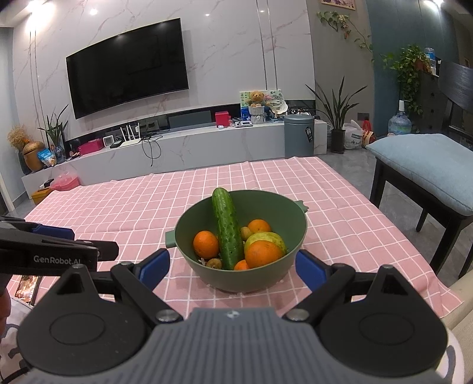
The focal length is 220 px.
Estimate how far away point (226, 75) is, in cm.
176.7
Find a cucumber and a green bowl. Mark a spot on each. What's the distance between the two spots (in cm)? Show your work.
Cucumber: at (230, 242), depth ≈ 33.8 cm
Green bowl: at (284, 215), depth ≈ 36.6 cm
Difference across the image ≈ 9.8 cm
Depth difference = 36.6 - 33.8 = 2.8 cm
Distance = sqrt(difference across the image^2 + depth difference^2) = sqrt(9.8^2 + 2.8^2) = 10.2 cm
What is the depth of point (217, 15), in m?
1.46
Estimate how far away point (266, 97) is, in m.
1.84
